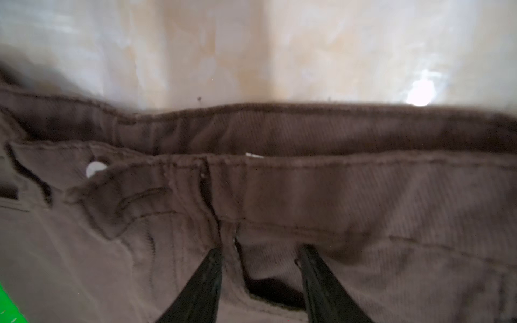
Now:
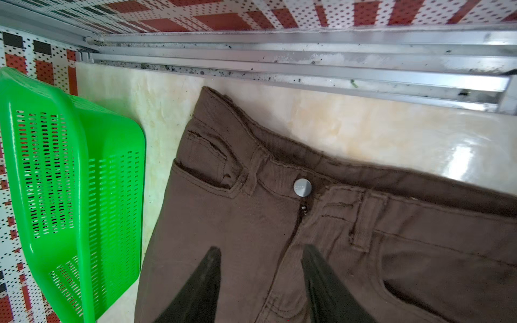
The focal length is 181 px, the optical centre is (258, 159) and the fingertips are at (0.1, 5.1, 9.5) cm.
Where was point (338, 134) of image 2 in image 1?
[216, 53]
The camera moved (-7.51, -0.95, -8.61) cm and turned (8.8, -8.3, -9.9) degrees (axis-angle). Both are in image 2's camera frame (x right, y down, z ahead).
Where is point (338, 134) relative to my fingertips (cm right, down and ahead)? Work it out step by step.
In image 1: (216, 53)
Lens distortion: small
With the camera's turn undone = (216, 53) rotated by (-8.8, 8.3, 9.9) degrees = (260, 86)
Shift in x = 260 - 338 = -78 px
Pixels from centre = 260 - 258 = 2 px
Depth = (focal length * move right - pixels from centre * move ahead) / shift = (181 * (-7.51) - 2 * (-8.61)) / (-78) = (-1359.31 - (-17.22)) / (-78) = -1342.09 / (-78) = 17.2 cm
Right of the camera ~ 7.6 cm
Down from the camera ~ -2.2 cm
From the fingertips = (right, down, depth) - fingertips = (7.6, -2.2, 17.2) - (0.1, 5.1, 9.5) = (7.5, -7.3, 7.7) cm
Between the fingers? no
